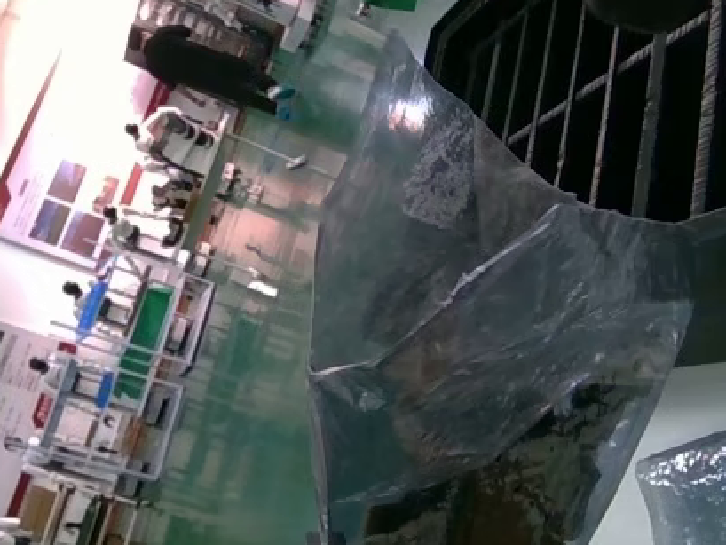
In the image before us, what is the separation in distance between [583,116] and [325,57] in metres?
5.59

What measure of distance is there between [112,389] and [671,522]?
6220 mm

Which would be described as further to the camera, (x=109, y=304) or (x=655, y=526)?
(x=109, y=304)

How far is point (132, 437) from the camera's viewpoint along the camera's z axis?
20.252 feet

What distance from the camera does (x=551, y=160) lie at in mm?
530

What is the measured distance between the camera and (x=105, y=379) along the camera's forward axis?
6.06 meters

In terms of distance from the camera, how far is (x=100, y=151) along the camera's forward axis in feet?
23.26

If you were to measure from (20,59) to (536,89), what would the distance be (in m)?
7.75

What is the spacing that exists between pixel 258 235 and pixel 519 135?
5462 mm

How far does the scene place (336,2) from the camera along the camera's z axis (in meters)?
6.26

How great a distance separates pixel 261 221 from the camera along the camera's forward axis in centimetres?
597.8

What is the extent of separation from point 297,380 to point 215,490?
4.033ft

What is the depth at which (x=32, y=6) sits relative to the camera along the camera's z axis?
284.67 inches

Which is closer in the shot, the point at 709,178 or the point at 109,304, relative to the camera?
the point at 709,178

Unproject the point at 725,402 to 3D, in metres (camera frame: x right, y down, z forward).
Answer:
(0.230, 0.083, 0.460)

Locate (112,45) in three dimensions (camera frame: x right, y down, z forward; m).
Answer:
(-2.713, -2.465, 7.411)

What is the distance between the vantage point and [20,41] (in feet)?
23.29

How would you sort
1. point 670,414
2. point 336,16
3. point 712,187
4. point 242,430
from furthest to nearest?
1. point 336,16
2. point 242,430
3. point 670,414
4. point 712,187

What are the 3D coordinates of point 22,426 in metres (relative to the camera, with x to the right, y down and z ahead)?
(-3.228, 1.463, 6.275)

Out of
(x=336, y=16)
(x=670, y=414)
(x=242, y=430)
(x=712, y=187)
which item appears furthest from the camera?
(x=336, y=16)

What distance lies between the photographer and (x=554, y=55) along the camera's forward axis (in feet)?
1.84

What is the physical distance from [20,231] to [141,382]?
2036 millimetres

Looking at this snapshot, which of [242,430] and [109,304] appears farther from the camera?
[109,304]
